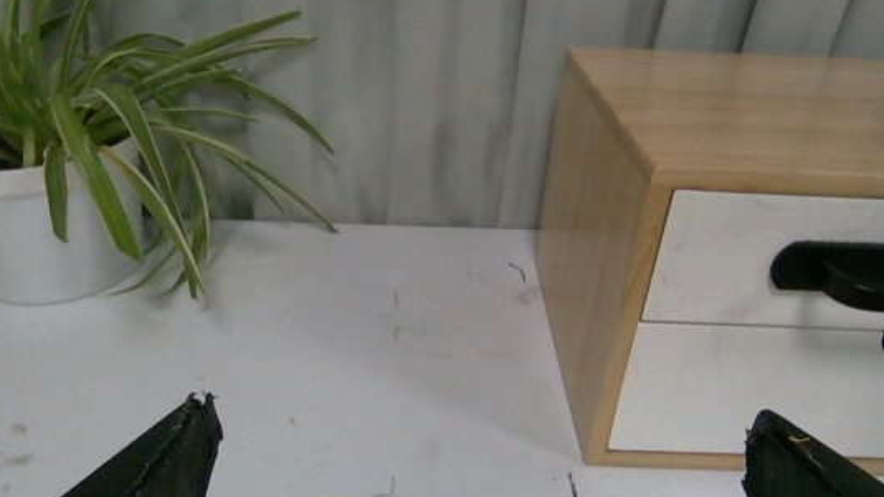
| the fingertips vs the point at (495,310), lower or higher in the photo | lower |
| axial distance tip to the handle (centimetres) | 20.7 |
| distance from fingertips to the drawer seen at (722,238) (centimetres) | 28.5 |
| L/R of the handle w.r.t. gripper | right |
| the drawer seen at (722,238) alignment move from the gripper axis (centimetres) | 15.2 to the right, then 8.9 down |
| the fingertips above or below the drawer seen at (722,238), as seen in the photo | below |
